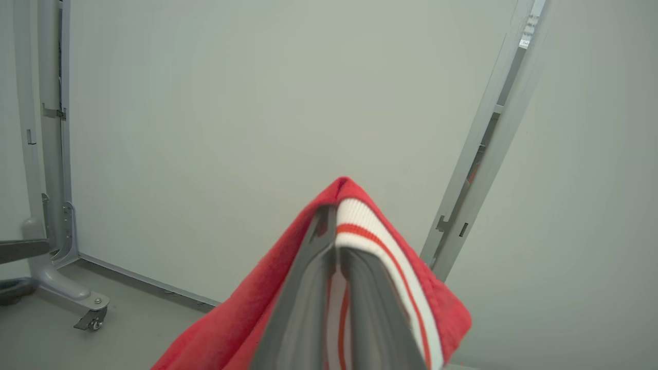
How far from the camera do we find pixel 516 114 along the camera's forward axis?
0.495 metres

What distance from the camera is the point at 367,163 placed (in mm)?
572

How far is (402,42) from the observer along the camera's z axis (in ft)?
1.619

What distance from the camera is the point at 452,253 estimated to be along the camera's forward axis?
598 mm

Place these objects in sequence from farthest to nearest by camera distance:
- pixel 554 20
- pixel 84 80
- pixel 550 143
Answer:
pixel 84 80
pixel 550 143
pixel 554 20

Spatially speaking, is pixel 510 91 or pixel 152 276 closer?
pixel 510 91

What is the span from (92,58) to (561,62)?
1.027m

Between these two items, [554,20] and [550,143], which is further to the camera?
[550,143]

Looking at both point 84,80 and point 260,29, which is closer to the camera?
point 260,29

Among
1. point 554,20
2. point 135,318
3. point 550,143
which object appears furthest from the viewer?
point 135,318

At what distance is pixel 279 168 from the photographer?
602 millimetres

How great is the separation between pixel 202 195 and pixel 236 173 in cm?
11.3

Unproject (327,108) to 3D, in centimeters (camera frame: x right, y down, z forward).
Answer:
(0.0, -16.6, 55.1)

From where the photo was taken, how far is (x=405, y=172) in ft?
1.858

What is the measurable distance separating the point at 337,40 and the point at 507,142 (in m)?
0.408

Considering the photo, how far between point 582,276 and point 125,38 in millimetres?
1197

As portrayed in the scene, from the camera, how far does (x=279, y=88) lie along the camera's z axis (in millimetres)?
551

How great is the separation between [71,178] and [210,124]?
47.4 cm

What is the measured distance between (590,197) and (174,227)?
998mm

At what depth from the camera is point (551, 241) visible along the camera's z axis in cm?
55.4

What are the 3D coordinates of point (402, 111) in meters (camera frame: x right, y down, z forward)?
(0.157, -0.155, 0.532)

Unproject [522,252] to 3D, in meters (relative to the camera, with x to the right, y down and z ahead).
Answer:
(0.448, 0.155, 0.570)

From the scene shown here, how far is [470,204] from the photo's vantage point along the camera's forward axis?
567mm
